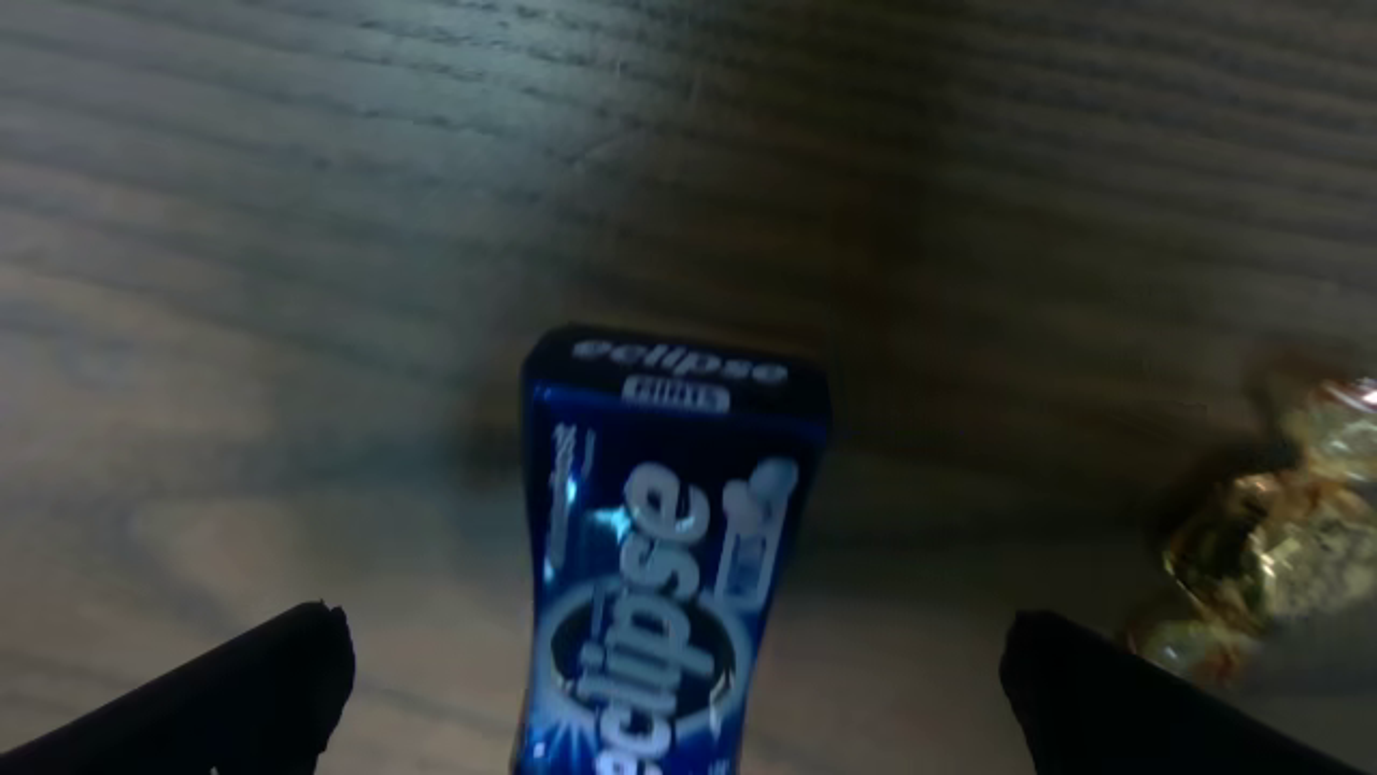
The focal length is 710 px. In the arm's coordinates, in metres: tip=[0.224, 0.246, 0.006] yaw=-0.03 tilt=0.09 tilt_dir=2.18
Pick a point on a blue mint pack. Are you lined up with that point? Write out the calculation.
Blue mint pack: at (663, 565)
Spot straight below the gripper: (687, 610)
Error right in the image ≈ -0.002 m
Error up in the image ≈ 0.011 m
Image right, in the arm's axes = (cos(yaw), sin(yaw)) = (cos(-0.03), sin(-0.03)) = (1.000, -0.030)
Image up, in the arm's axes = (-sin(yaw), cos(yaw)) = (0.030, 1.000)
Move = error right × image right + error up × image up = -0.002 × (1.000, -0.030) + 0.011 × (0.030, 1.000) = (-0.002, 0.011) m
New position = tip + move = (0.224, 0.246) + (-0.002, 0.011) = (0.222, 0.257) m
Length of the move = √((-0.002)² + 0.011²) = 0.011 m
Lined up (within 0.02 m)? 0.011 < 0.02, so yes
